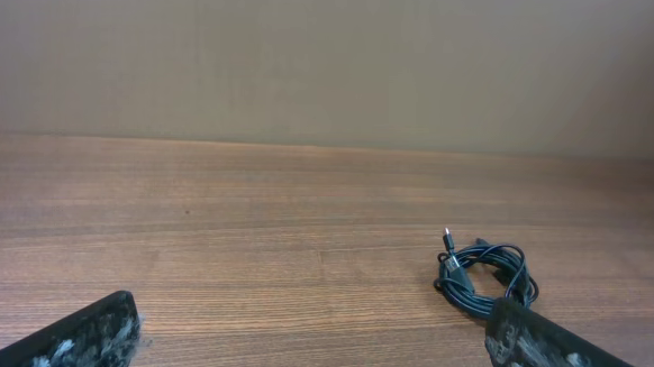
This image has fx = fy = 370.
Can you estimate how far the spot at pixel column 544, row 336 is from the spot at pixel column 193, row 220? [centimeters] A rough figure will do. Say it as you would aloud. Answer: Thirty-eight centimetres.
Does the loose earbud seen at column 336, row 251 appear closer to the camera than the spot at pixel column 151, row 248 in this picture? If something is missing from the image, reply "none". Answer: none
Do you see a plain beige wall anywhere? Answer: Yep.
So how far away from us is the spot at pixel column 379, row 21 in this picture? [centimeters] A rough figure will do. Say it as you would aloud. Answer: Fifty-seven centimetres.
